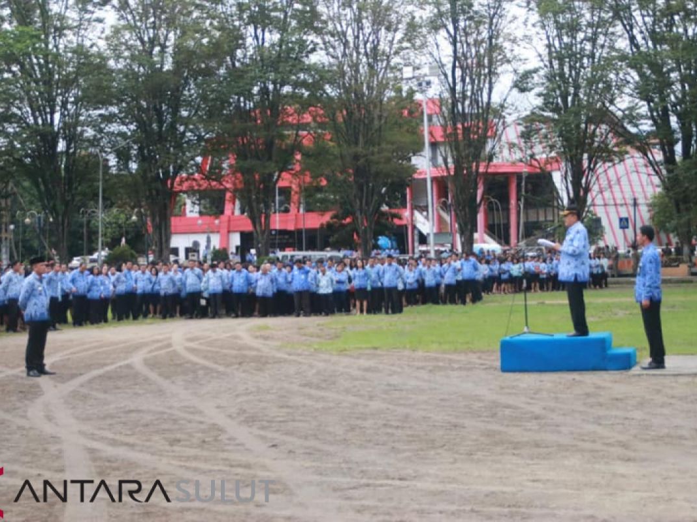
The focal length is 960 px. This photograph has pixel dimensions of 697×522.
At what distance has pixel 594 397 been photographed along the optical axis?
11.8m

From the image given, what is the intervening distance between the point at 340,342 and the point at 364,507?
13899 mm

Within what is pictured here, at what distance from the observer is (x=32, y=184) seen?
45.5m

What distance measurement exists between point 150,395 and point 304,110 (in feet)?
96.7

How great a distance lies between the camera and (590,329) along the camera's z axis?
21.3m

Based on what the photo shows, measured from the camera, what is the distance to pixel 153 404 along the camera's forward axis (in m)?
12.5

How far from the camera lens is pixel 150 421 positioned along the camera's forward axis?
11093 mm

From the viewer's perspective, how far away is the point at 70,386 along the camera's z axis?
47.9ft

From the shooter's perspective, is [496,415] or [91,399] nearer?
[496,415]

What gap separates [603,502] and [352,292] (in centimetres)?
2840

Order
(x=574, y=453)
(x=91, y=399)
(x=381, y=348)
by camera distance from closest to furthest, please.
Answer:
1. (x=574, y=453)
2. (x=91, y=399)
3. (x=381, y=348)

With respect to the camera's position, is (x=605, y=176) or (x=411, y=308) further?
(x=605, y=176)

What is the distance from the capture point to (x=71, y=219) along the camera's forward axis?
44.3m

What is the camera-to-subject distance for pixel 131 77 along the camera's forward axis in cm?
4075

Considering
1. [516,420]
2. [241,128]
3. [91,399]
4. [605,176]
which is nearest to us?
[516,420]

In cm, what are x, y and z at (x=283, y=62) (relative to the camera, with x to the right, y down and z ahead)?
(-278, -842, 4066)

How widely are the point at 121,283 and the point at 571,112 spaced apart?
21.2 meters

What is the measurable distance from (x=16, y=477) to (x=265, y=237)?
3586cm

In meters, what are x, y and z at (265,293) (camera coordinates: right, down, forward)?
(-2.87, 1.14, 33.10)

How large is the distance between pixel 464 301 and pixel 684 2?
17.0m

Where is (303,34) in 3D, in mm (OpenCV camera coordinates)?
(-1947, -9777, 41357)

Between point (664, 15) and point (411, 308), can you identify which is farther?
point (664, 15)

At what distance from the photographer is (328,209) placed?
66.7m
